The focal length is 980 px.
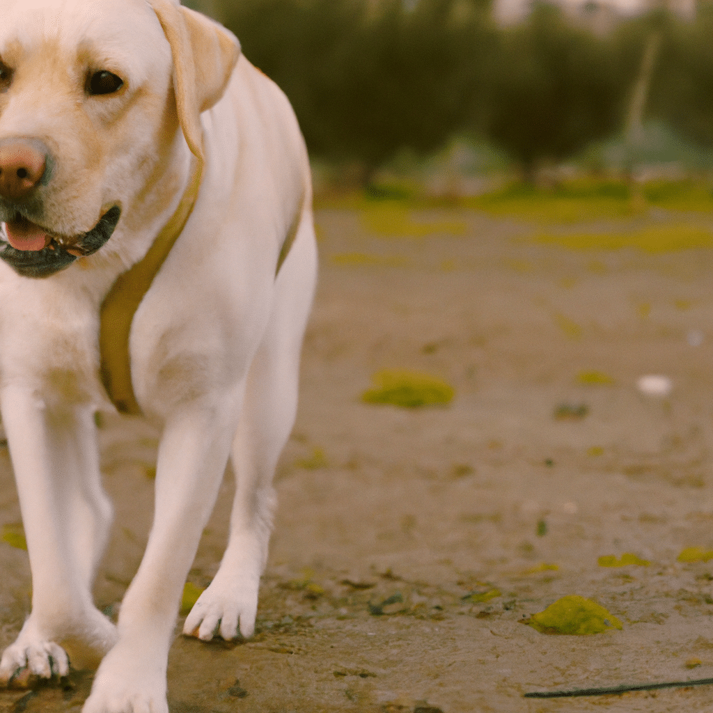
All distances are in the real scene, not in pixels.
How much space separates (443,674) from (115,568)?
4.64 feet

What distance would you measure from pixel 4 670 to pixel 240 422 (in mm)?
957

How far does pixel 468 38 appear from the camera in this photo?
26.3 m

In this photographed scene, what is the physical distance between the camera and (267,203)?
2570 mm

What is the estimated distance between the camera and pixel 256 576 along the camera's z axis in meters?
3.03

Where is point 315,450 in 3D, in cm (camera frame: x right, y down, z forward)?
(-21, 49, 504)

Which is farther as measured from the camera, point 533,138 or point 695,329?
point 533,138

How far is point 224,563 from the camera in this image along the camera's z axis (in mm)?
3039

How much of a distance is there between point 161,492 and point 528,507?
7.05 feet

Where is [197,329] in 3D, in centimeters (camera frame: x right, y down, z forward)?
(-38, -6, 232)

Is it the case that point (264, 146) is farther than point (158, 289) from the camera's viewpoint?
Yes

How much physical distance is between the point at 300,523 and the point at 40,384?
1.82 metres

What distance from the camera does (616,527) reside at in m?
3.86

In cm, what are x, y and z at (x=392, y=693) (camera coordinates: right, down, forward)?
(9, 85, 246)

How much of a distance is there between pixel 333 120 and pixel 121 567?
23297 mm

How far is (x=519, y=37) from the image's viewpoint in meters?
26.7

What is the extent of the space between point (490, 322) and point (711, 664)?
18.5 feet

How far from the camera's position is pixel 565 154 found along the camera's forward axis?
2808 centimetres

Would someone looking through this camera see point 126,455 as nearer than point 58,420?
No

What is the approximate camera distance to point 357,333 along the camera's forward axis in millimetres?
7883

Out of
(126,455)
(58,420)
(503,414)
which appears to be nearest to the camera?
(58,420)

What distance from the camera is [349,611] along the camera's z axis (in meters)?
3.09

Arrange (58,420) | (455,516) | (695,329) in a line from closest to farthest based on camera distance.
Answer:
(58,420), (455,516), (695,329)
